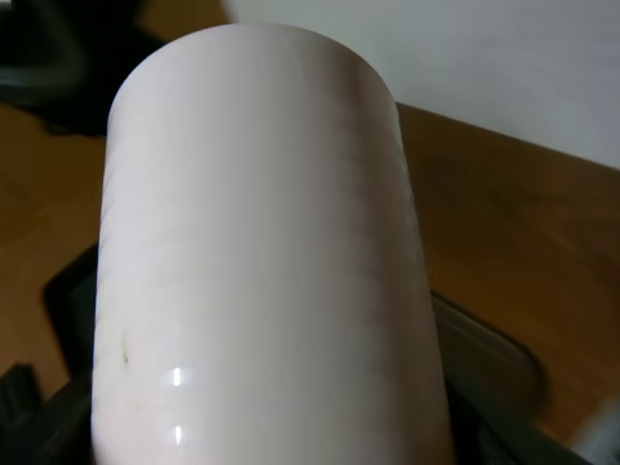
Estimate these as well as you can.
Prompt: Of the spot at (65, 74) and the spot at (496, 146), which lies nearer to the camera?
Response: the spot at (65, 74)

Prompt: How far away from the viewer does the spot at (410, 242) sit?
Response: approximately 8.4 centimeters

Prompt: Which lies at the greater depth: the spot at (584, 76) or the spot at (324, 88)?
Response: the spot at (584, 76)

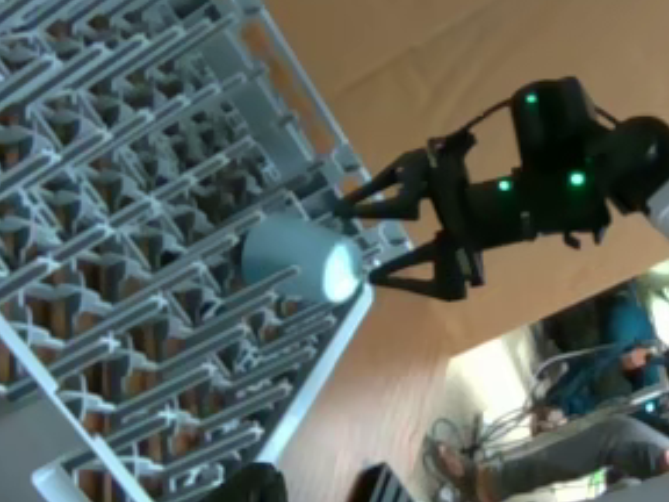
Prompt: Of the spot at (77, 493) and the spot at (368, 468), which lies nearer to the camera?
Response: the spot at (77, 493)

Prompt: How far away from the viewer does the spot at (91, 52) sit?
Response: approximately 57.3 centimeters

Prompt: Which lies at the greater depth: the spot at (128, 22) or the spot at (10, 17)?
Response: the spot at (128, 22)

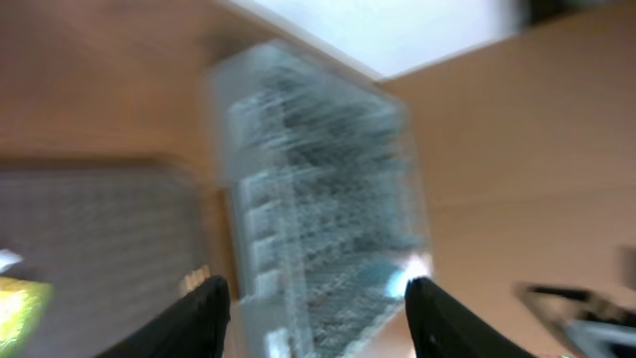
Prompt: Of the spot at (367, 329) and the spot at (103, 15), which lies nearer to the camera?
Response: the spot at (103, 15)

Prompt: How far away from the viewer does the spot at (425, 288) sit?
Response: approximately 8.4 centimeters

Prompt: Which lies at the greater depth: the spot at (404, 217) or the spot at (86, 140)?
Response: the spot at (404, 217)

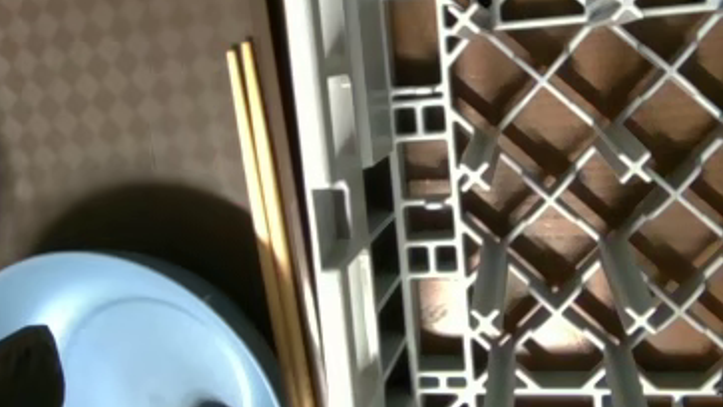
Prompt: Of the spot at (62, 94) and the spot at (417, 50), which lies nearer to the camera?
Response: the spot at (417, 50)

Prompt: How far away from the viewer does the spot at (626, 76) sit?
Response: approximately 28.2 centimeters

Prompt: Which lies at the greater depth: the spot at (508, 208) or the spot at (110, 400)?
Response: the spot at (110, 400)

